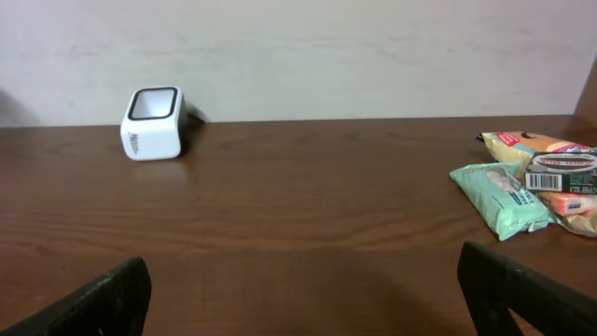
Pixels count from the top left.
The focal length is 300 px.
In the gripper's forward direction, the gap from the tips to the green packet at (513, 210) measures 0.203 m.
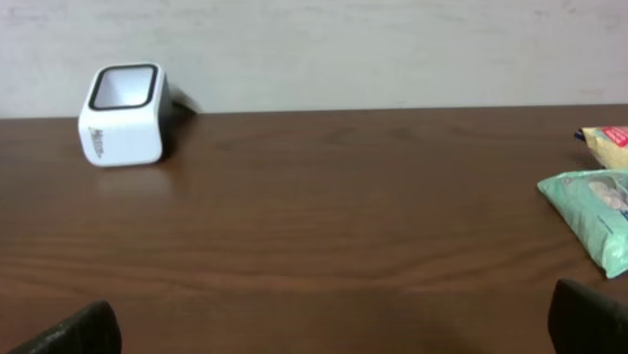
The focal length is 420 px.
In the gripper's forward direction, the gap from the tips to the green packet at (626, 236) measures 0.202 m.
